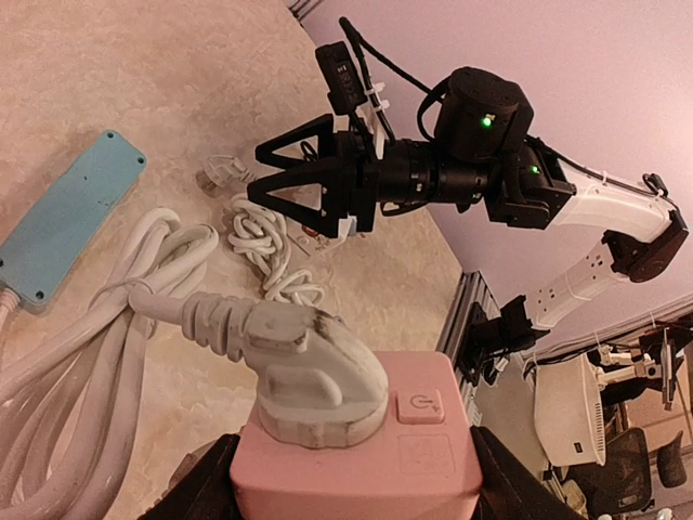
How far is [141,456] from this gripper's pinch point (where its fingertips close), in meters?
0.221

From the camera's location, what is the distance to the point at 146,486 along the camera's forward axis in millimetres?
219

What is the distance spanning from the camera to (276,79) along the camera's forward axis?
1.773 ft

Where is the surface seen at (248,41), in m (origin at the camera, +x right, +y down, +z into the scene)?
(-0.156, -0.344, 0.522)

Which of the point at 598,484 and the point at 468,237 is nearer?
the point at 468,237

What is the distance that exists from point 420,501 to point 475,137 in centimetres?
27.5

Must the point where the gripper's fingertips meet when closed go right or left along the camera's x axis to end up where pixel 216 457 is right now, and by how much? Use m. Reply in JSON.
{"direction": "left", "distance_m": 0.032}

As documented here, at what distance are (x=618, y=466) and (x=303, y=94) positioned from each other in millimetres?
2116

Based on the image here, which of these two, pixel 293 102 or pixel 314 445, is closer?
pixel 314 445

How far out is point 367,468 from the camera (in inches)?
3.00

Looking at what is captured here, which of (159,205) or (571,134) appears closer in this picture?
(159,205)

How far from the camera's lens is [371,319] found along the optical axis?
1.639 feet

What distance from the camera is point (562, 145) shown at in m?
0.654

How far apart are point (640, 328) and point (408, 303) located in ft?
2.092

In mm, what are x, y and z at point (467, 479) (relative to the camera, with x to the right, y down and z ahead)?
(26, 48, 72)

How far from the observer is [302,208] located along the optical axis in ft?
1.010

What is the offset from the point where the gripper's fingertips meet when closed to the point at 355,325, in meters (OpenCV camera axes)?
(0.009, 0.029, 0.375)

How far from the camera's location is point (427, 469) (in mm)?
76

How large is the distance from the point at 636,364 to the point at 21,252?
47.94 inches

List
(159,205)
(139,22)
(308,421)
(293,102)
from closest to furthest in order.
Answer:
(308,421) < (159,205) < (139,22) < (293,102)

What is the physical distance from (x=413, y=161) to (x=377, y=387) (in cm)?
25.3

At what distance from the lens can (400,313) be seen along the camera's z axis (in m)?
0.554

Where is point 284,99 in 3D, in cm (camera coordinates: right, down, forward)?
(-9.5, -24.3, 53.6)

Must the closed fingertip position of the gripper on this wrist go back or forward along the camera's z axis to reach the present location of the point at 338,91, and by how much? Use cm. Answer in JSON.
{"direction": "forward", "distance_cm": 17.3}

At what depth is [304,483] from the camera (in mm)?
73

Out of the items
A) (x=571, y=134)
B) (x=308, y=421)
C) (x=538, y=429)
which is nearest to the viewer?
(x=308, y=421)

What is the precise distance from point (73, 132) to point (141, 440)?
10.44 inches
